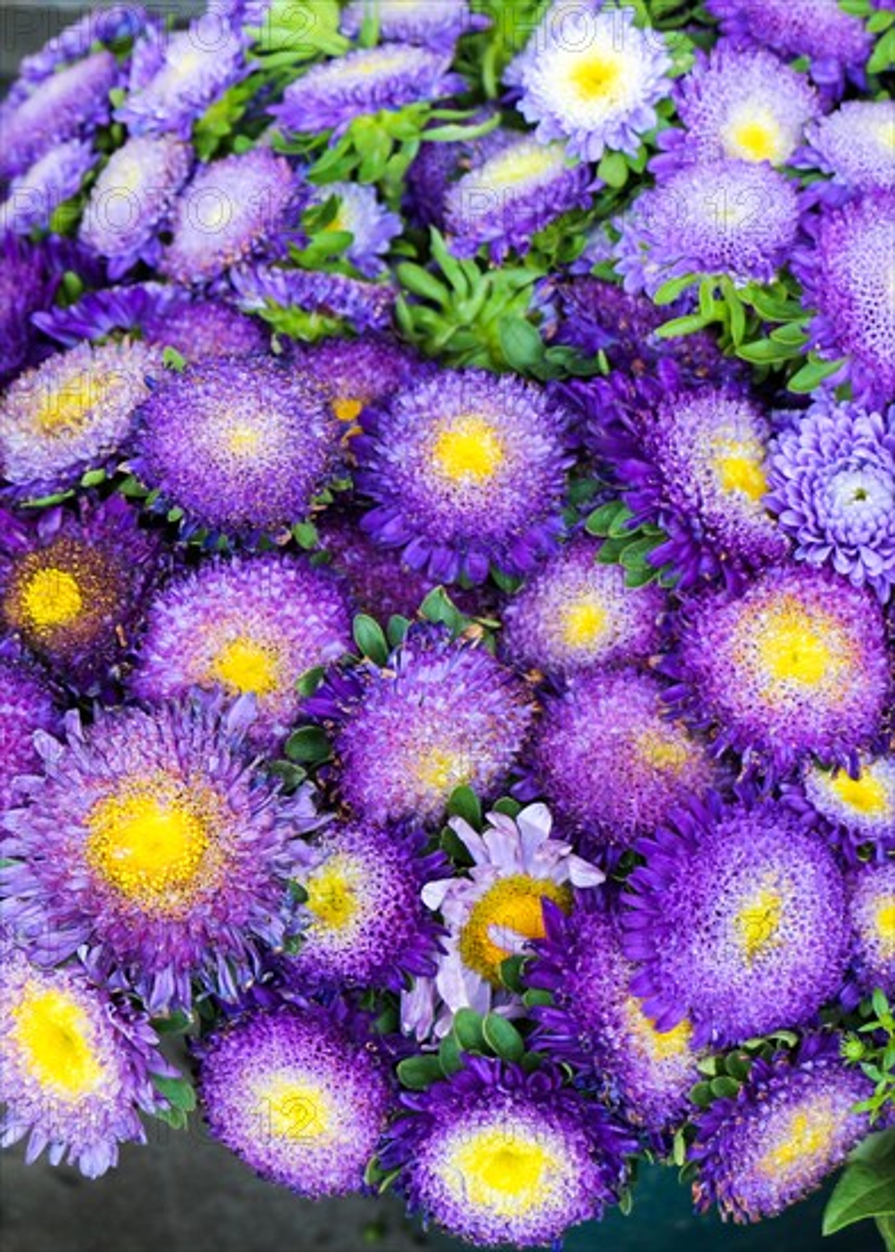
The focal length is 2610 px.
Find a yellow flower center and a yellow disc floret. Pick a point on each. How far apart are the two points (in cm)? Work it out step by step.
Yellow flower center: pixel (153, 841), depth ≈ 53.2 cm
Yellow disc floret: pixel (506, 918), depth ≈ 56.7 cm
Gap in the image plane ≈ 7.5 cm
Depth gap = 56.7 − 53.2 = 3.5 cm
Distance = √(gap in the image plane² + depth gap²) = √(7.5² + 3.5²) = 8.3 cm
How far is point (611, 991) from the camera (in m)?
0.551
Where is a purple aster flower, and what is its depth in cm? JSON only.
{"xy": [736, 923], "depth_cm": 54.5}
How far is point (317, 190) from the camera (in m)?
0.655
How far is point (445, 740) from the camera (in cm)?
56.4
